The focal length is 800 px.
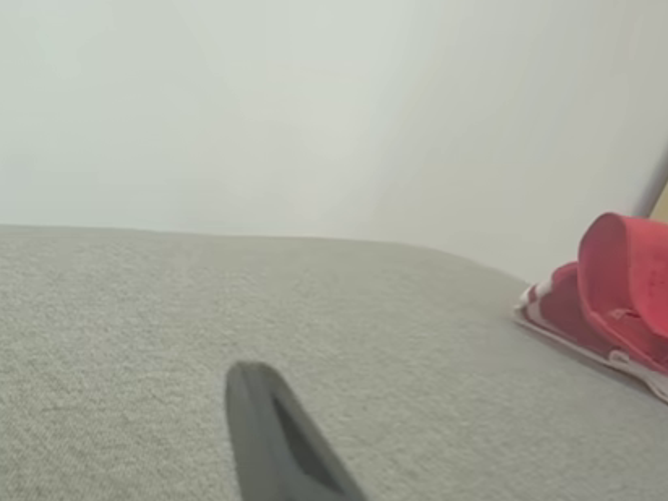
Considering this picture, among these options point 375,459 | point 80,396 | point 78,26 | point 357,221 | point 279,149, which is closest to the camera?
point 80,396

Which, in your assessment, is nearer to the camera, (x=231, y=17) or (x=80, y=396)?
(x=80, y=396)

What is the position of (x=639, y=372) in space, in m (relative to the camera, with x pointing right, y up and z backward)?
(0.126, -0.054, -0.391)

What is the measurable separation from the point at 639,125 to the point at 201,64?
691 millimetres

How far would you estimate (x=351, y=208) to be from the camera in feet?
2.573

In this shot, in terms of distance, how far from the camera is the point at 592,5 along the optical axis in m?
0.929

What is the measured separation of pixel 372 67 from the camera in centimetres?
72.9

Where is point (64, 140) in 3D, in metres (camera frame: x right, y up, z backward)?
(-0.175, 0.078, -0.518)

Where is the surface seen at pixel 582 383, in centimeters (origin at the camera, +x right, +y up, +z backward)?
(9.7, -5.6, -36.3)

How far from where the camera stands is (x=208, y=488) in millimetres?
171

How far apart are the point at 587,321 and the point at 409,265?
0.094m

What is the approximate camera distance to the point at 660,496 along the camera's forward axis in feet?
0.914

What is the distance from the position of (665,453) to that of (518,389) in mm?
54

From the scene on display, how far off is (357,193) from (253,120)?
0.164 meters

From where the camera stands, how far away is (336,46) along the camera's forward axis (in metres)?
0.688

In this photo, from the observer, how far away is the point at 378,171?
79.3 centimetres

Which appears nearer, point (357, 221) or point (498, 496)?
point (498, 496)

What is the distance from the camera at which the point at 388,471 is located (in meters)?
0.215

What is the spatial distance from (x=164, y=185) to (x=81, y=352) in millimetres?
408

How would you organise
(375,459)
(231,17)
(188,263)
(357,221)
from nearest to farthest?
(375,459) < (188,263) < (231,17) < (357,221)

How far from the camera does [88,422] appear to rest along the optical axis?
176 mm

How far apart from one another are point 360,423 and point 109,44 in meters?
0.373

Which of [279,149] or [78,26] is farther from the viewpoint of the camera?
[279,149]
